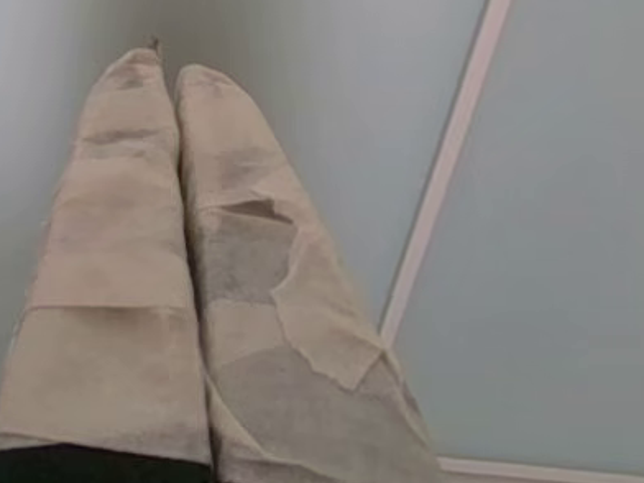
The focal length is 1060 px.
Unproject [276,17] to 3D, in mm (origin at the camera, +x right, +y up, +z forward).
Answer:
(-27, 125, 592)

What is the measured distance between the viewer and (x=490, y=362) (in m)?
0.81

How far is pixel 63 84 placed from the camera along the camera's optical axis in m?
0.60

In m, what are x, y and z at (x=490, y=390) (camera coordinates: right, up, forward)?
(0.115, -0.106, 0.827)

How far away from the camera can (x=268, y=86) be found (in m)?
0.62

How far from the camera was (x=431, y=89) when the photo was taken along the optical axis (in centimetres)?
63.7

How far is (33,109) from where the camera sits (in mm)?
617

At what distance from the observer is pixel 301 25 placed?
0.60 meters

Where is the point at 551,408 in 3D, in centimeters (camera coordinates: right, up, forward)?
(16.0, -12.1, 84.7)

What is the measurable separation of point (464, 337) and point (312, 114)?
0.23 meters

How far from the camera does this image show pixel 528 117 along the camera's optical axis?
658 millimetres

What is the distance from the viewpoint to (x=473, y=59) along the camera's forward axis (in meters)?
0.62

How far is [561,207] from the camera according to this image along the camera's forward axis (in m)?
0.71
